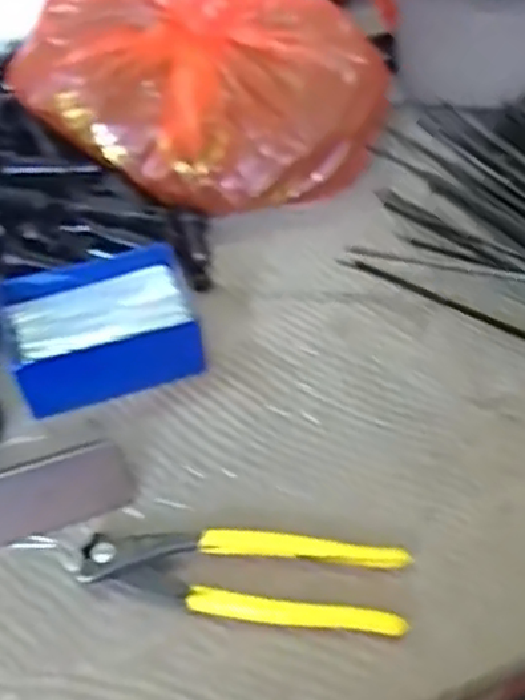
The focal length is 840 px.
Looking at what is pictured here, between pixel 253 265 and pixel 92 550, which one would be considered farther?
pixel 253 265

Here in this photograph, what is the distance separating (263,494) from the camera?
457 mm

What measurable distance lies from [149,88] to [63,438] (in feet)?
0.86

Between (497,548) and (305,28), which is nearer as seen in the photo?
(497,548)

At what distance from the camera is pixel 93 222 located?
59.4 cm

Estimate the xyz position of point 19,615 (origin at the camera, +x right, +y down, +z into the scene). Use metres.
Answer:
(-0.119, 0.130, 0.421)

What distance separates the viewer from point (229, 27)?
0.63 meters

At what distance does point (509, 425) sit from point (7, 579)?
289 mm

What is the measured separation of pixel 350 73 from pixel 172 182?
0.511ft

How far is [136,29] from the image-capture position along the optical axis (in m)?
0.62

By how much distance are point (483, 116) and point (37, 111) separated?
340 millimetres

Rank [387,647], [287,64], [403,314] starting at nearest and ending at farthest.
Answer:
[387,647]
[403,314]
[287,64]

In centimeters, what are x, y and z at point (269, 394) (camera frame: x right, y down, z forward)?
(0.4, 2.7, 50.7)

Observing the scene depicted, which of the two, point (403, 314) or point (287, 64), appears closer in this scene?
point (403, 314)

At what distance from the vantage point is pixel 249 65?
2.034 ft

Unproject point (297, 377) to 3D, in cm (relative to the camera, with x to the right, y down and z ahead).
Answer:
(2.2, 1.7, 51.7)

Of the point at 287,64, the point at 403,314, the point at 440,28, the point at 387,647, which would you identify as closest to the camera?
the point at 387,647

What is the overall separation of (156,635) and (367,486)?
137 millimetres

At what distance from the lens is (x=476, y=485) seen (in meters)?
0.46

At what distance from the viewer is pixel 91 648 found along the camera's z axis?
40.6 centimetres

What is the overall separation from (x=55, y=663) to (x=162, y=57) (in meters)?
0.42

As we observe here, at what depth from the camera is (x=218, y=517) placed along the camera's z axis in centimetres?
44.4

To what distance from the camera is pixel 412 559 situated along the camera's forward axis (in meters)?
0.43
